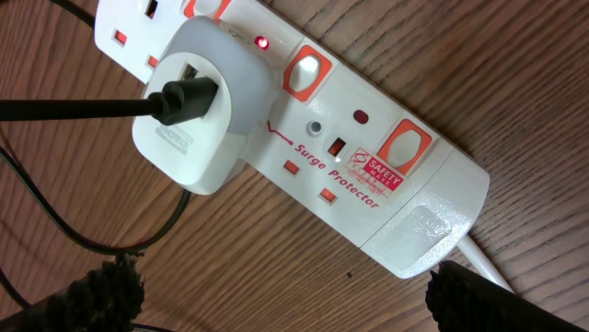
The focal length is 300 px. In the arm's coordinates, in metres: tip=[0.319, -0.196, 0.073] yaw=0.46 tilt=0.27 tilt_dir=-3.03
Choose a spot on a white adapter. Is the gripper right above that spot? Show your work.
White adapter: at (195, 150)
Where the gripper would land: (321, 200)
Error right in the picture ~ -0.043 m
Error up in the picture ~ 0.032 m
Picture right, in the arm's axes = (cos(yaw), sin(yaw)) = (cos(0.46), sin(0.46)) = (0.896, 0.444)
Picture up, in the arm's axes = (-sin(yaw), cos(yaw)) = (-0.444, 0.896)
Move = error right * picture right + error up * picture up = -0.043 * (0.896, 0.444) + 0.032 * (-0.444, 0.896) = (-0.053, 0.010) m
Goal = tip + move = (0.319, -0.196) + (-0.053, 0.010) = (0.266, -0.186) m
Distance to move = sqrt((-0.053)**2 + 0.010**2) = 0.054 m
Lined up (within 0.02 m)? 0.054 >= 0.02, so no
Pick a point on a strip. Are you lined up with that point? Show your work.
Strip: at (368, 175)
Where the gripper would land: (321, 200)
Error right in the picture ~ 0.021 m
Error up in the picture ~ 0.015 m
Picture right, in the arm's axes = (cos(yaw), sin(yaw)) = (cos(0.46), sin(0.46)) = (0.896, 0.444)
Picture up, in the arm's axes = (-sin(yaw), cos(yaw)) = (-0.444, 0.896)
Move = error right * picture right + error up * picture up = 0.021 * (0.896, 0.444) + 0.015 * (-0.444, 0.896) = (0.012, 0.023) m
Goal = tip + move = (0.319, -0.196) + (0.012, 0.023) = (0.331, -0.173) m
Distance to move = sqrt(0.012**2 + 0.023**2) = 0.026 m
Lined up (within 0.02 m)? 0.026 >= 0.02, so no
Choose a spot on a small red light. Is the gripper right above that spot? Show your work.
Small red light: at (262, 42)
Where the gripper would land: (321, 200)
Error right in the picture ~ -0.028 m
Error up in the picture ~ 0.071 m
Picture right, in the arm's axes = (cos(yaw), sin(yaw)) = (cos(0.46), sin(0.46)) = (0.896, 0.444)
Picture up, in the arm's axes = (-sin(yaw), cos(yaw)) = (-0.444, 0.896)
Move = error right * picture right + error up * picture up = -0.028 * (0.896, 0.444) + 0.071 * (-0.444, 0.896) = (-0.057, 0.051) m
Goal = tip + move = (0.319, -0.196) + (-0.057, 0.051) = (0.262, -0.145) m
Distance to move = sqrt((-0.057)**2 + 0.051**2) = 0.076 m
Lined up (within 0.02 m)? 0.076 >= 0.02, so no
